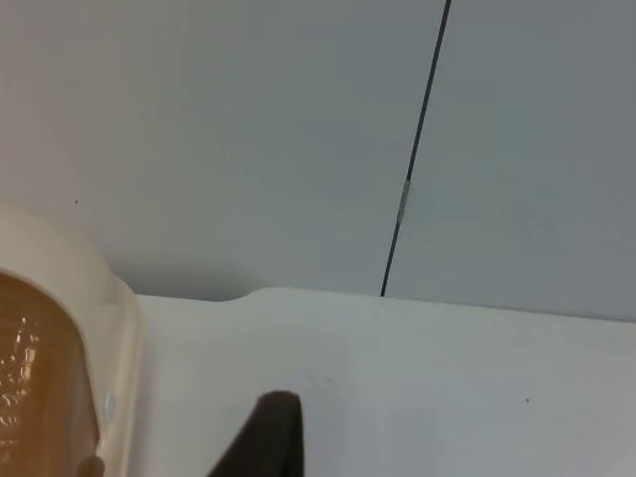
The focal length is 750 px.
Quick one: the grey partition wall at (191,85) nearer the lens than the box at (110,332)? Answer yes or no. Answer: no
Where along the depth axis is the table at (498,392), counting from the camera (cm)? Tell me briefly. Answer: Roughly 67.0 cm.
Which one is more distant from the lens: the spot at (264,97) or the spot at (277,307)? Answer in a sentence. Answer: The spot at (277,307) lies farther out.
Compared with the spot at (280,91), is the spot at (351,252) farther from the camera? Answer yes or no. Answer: yes
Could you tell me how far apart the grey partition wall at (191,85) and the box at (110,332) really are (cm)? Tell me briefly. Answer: Roughly 22.0 cm.
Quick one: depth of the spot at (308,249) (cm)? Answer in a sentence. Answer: I'd say 70.9 cm.
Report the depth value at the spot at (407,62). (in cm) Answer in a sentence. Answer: The spot at (407,62) sits about 56.7 cm away.
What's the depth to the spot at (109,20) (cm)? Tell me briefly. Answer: 55.5 cm or so.
